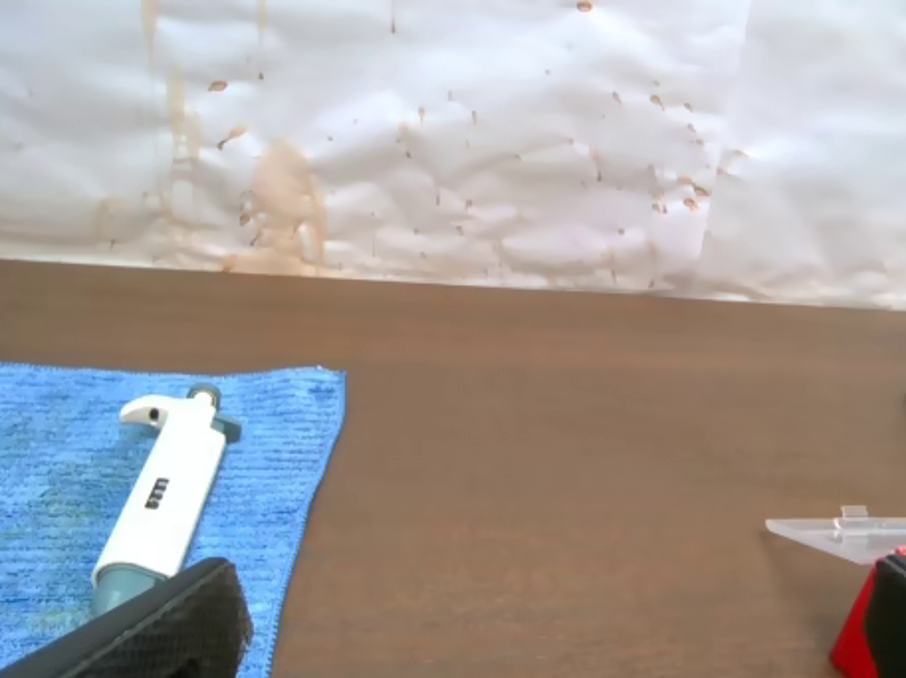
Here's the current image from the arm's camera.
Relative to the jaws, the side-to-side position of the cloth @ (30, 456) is 28.6 cm left.
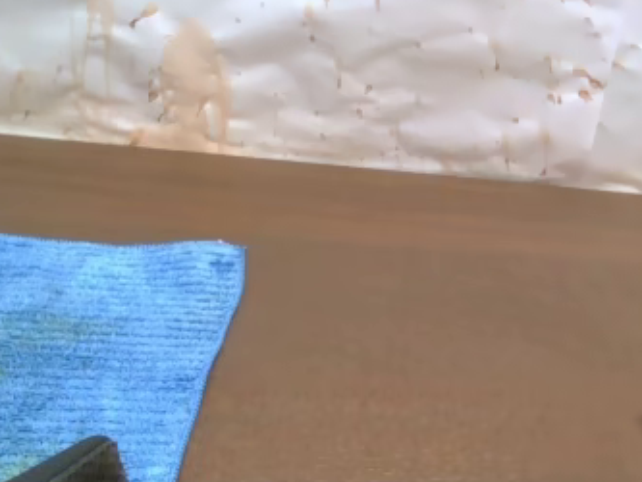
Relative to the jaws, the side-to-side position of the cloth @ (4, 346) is 23.3 cm left.
